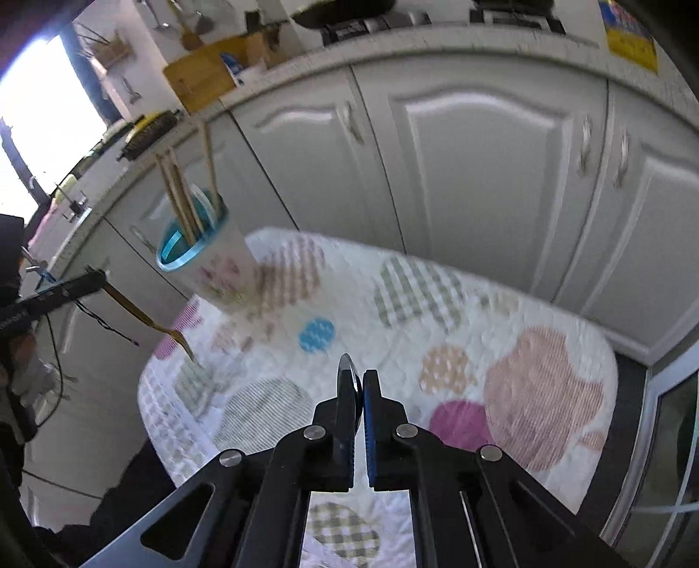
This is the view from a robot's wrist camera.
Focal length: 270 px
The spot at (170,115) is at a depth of 63 centimeters.
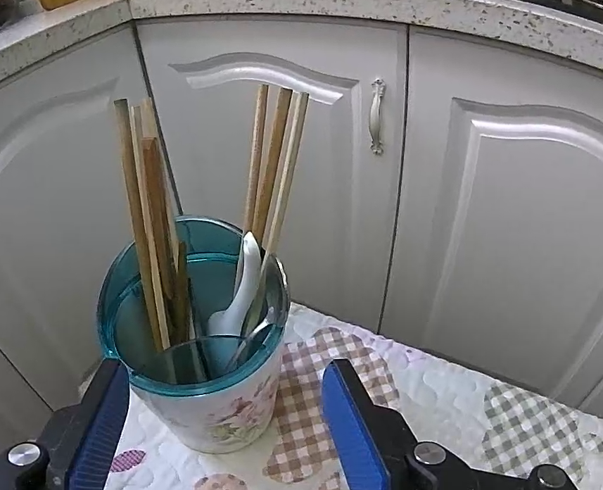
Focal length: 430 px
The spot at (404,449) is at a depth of 8 centimeters.
